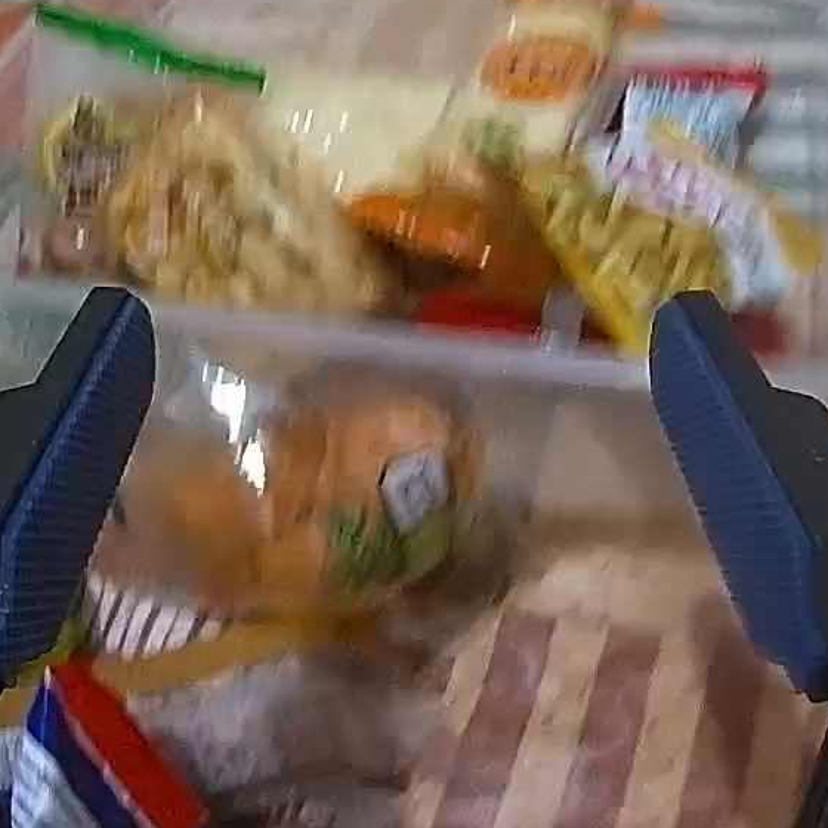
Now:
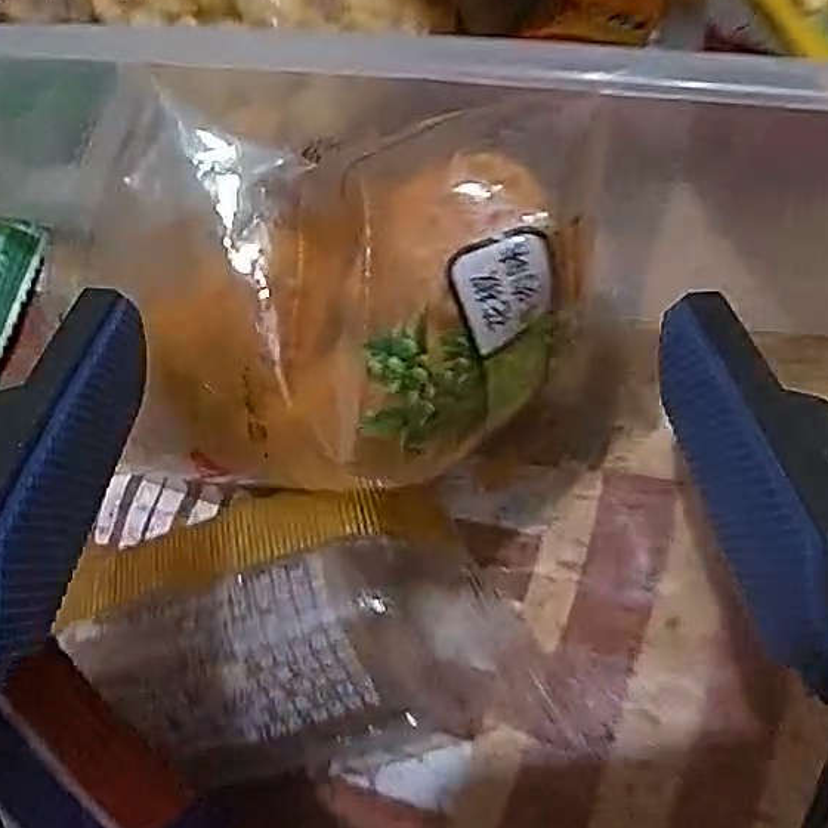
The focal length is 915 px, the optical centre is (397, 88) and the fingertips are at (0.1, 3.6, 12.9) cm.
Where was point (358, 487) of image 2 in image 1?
[322, 613]
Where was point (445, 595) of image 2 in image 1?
[386, 691]
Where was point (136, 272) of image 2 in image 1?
[167, 464]
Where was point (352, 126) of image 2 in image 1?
[321, 377]
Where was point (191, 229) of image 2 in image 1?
[209, 441]
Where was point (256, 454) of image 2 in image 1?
[252, 591]
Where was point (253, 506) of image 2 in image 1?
[248, 627]
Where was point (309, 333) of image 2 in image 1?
[291, 513]
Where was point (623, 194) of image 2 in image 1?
[506, 426]
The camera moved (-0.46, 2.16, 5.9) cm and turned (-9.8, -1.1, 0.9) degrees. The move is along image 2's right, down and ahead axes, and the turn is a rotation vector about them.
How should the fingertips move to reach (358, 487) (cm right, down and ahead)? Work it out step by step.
Same point in image 1: (322, 613)
Lens distortion: too large to triangulate
Depth ≈ 11.0 cm
Right of the camera ≈ -0.5 cm
Down from the camera ≈ 5.1 cm
Offset = (right, down, depth) − fingertips = (-0.5, 5.1, 11.0) − (0.1, 3.6, 12.9) = (-0.6, 1.5, -1.9) cm
Is that point where the fingertips would close? yes
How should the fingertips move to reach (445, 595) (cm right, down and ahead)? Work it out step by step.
Same point in image 1: (386, 691)
Lens distortion: too large to triangulate
Depth ≈ 11.0 cm
Right of the camera ≈ 0.6 cm
Down from the camera ≈ 6.9 cm
Offset = (right, down, depth) − fingertips = (0.6, 6.9, 11.0) − (0.1, 3.6, 12.9) = (0.5, 3.3, -1.9) cm
Is that point where the fingertips would close? no
